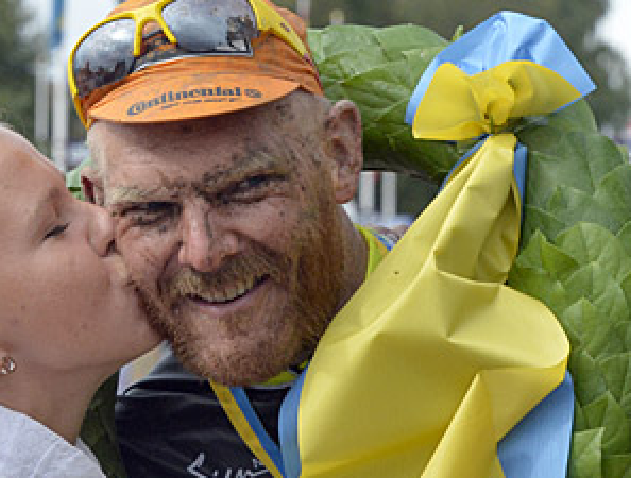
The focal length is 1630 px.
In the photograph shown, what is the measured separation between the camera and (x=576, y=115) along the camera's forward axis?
2373 mm

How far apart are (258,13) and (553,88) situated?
439 millimetres

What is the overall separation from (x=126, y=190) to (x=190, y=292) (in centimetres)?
17

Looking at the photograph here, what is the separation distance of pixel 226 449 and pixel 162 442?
0.37 ft

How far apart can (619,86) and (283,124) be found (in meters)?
39.2

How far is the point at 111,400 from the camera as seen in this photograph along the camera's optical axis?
2.58 meters

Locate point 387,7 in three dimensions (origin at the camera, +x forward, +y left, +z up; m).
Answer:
(36.01, -1.59, 5.10)

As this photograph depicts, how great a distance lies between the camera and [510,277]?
7.58 ft

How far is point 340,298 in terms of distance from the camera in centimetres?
244

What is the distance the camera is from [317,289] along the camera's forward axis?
2.34 meters

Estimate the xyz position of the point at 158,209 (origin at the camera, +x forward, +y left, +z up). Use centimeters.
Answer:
(231, 22, 4)

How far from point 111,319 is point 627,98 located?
39.9 m

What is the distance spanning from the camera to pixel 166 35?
234 centimetres

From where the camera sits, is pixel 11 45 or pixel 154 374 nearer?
pixel 154 374

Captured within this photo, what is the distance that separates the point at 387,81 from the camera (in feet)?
8.56

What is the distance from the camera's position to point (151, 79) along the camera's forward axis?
2.30m

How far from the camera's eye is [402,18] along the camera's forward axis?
35756mm

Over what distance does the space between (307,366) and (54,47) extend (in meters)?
23.5

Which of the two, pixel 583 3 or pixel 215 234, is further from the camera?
pixel 583 3

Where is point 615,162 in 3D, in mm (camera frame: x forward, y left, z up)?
(2314, -425, 108)

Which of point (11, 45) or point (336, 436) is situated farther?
point (11, 45)

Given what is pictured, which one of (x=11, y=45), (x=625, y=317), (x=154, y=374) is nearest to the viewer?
(x=625, y=317)

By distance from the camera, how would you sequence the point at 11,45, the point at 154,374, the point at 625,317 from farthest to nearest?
the point at 11,45, the point at 154,374, the point at 625,317
